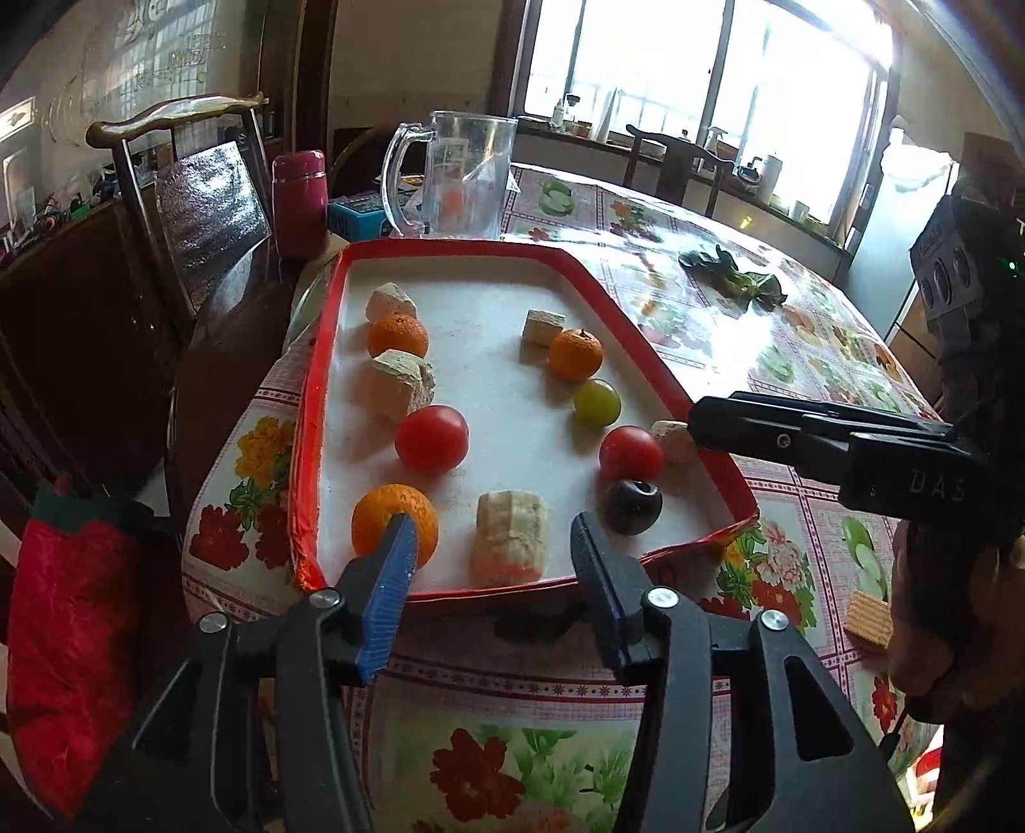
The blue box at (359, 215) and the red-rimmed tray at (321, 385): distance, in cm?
26.1

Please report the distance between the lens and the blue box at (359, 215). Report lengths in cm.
36.0

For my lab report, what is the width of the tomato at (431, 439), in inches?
1.4

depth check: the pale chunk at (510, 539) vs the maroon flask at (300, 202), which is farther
maroon flask

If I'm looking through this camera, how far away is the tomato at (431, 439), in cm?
17.2

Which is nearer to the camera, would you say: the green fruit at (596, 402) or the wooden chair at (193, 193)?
green fruit

